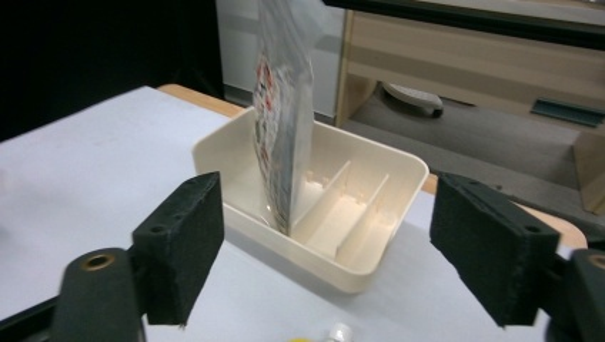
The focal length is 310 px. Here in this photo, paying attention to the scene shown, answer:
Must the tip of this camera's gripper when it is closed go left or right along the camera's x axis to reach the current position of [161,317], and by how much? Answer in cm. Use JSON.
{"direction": "left", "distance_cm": 4.0}

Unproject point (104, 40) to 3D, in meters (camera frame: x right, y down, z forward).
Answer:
(-0.832, -0.550, 1.298)

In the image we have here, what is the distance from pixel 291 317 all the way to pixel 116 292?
26.2 centimetres

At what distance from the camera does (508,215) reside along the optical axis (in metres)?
0.070

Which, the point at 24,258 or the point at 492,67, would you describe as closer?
the point at 24,258

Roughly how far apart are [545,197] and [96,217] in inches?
62.72

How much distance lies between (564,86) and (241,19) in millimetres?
1411

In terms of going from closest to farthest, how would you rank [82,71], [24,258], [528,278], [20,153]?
[528,278] → [24,258] → [20,153] → [82,71]

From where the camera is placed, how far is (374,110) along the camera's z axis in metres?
1.852

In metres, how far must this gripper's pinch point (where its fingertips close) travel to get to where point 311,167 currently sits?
0.306

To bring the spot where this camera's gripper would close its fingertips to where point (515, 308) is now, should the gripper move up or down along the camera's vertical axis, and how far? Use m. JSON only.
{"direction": "down", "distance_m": 0.024}

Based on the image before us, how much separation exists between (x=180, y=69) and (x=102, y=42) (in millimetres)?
341

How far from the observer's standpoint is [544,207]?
1.261m

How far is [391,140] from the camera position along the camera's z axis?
5.277ft

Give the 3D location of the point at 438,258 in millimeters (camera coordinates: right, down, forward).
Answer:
(151, 97, 341)

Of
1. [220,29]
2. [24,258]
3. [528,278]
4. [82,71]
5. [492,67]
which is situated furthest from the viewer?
[220,29]

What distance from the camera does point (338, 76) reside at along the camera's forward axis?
58.96 inches

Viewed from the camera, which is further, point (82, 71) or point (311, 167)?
point (82, 71)

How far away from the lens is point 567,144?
162.2 centimetres

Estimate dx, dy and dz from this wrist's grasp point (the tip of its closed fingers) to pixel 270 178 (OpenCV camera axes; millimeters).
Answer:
(-39, 1, 187)

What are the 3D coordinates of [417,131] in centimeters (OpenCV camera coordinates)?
(62.5, -21.0, 167.7)

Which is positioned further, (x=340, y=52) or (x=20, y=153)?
(x=340, y=52)

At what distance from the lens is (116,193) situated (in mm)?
405

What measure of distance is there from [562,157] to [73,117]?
197.1 centimetres

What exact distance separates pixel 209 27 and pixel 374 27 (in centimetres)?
75.0

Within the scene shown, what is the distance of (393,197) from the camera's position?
363mm

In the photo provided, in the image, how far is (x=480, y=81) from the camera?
1217 mm
